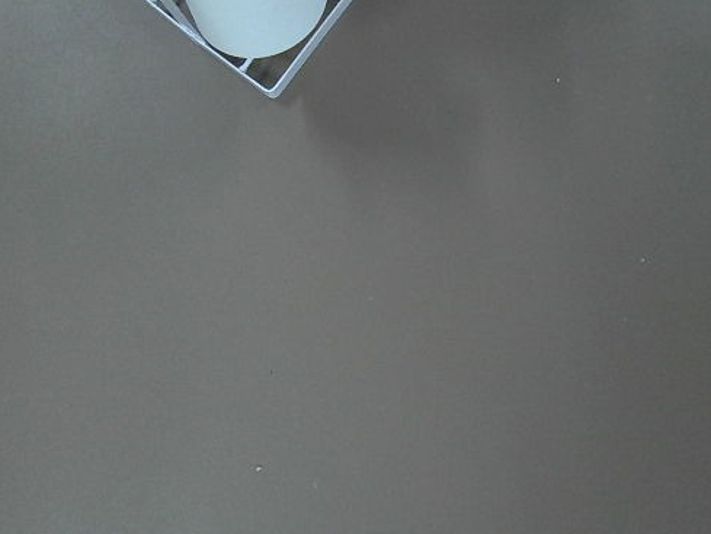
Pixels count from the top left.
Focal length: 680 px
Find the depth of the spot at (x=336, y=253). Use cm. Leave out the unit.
45.5
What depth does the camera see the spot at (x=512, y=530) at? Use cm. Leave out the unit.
43.2
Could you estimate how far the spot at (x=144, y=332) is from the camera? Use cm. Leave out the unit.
46.5
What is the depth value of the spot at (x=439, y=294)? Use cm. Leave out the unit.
44.6
